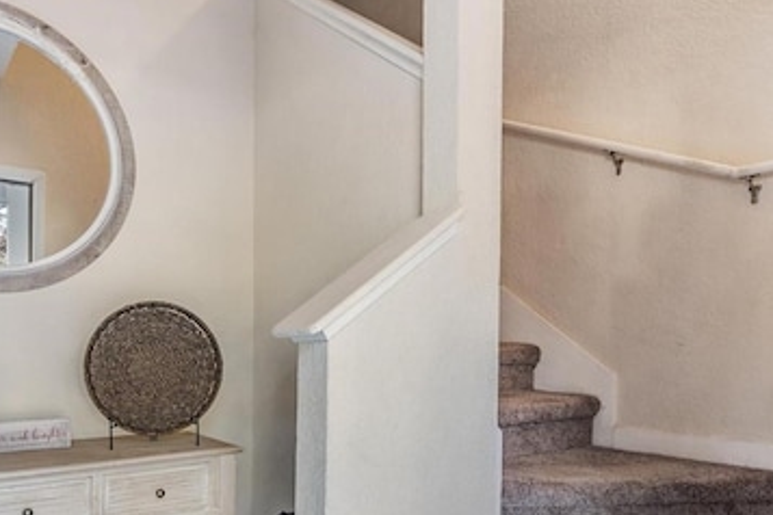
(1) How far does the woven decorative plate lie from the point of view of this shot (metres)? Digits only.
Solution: 1.80
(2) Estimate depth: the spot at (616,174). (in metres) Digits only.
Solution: 2.08
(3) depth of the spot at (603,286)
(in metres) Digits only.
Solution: 2.12
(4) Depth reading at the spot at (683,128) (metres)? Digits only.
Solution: 1.95
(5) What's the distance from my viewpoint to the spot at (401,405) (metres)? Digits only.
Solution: 1.35
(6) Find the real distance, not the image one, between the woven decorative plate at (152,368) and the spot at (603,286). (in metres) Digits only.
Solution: 1.32
